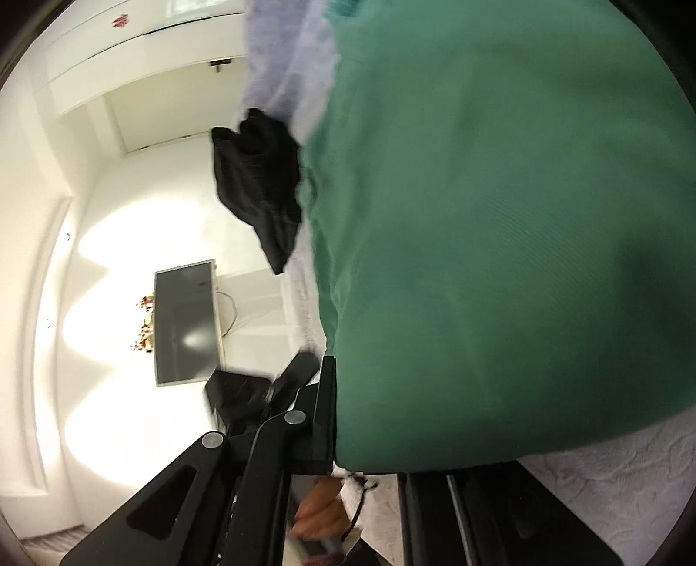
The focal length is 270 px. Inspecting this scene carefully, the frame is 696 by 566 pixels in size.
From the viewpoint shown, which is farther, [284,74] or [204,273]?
[204,273]

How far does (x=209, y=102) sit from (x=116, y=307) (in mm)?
1929

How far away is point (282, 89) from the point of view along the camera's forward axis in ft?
1.28

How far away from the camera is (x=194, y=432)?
1.06 meters

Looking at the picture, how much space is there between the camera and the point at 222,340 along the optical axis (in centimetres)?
131.6

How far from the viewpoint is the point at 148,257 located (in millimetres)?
1452

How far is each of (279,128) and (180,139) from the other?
2652 mm

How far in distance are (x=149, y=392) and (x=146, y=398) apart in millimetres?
41

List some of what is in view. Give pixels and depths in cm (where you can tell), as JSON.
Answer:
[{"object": "black garment", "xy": [260, 186], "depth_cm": 44.2}, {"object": "grey flat screen", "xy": [185, 325], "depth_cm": 128.1}, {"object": "white textured bedspread", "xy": [609, 483]}]

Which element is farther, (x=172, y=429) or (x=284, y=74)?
(x=172, y=429)

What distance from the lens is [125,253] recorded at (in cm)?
142.7

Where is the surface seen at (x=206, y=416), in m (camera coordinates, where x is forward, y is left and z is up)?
(1.116, 0.675, -0.600)

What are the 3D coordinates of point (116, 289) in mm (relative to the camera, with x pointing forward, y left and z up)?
(1300, 1485, 37)

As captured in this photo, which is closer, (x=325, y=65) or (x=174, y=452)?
(x=325, y=65)

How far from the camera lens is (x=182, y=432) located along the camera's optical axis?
1046 mm

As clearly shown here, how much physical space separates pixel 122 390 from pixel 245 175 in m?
1.42

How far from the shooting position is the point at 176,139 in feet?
6.77

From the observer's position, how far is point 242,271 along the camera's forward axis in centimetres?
154.1
